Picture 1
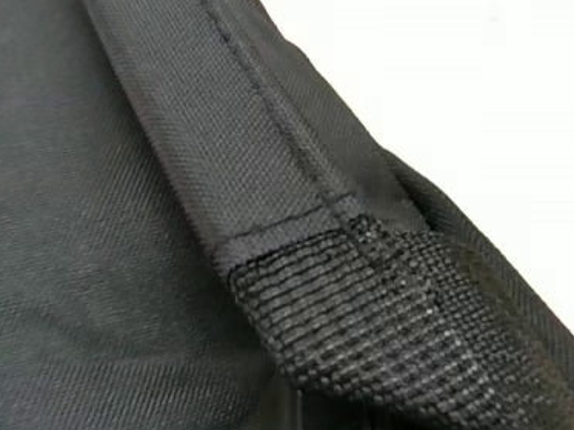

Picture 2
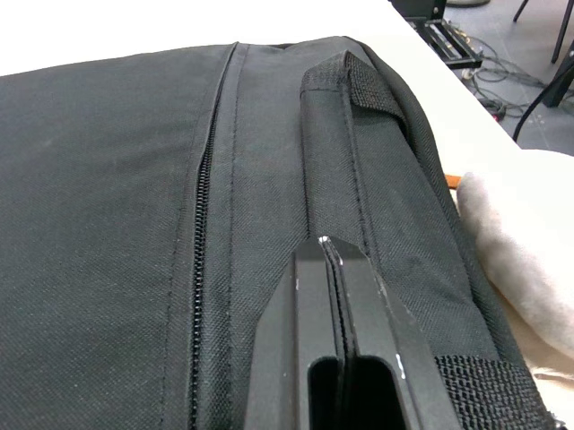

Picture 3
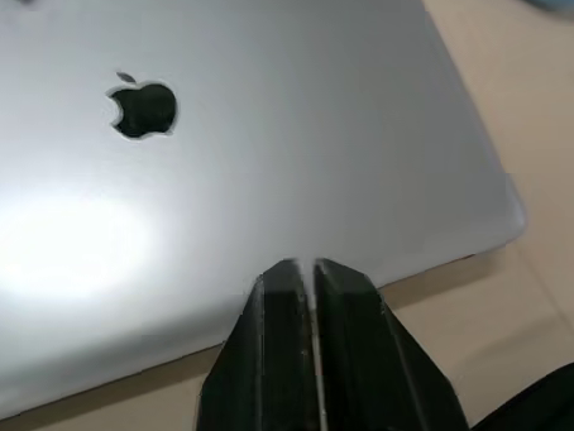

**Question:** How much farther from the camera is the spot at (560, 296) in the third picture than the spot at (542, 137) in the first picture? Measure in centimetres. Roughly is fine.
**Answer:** 11 cm

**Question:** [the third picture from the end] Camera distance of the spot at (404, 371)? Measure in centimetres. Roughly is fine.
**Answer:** 6 cm

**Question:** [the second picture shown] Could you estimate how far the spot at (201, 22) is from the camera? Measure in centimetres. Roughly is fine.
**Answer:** 40 cm

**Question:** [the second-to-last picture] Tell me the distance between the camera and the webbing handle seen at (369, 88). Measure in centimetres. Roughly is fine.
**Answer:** 15 cm

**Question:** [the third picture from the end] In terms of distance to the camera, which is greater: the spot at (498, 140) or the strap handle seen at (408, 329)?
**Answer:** the spot at (498, 140)

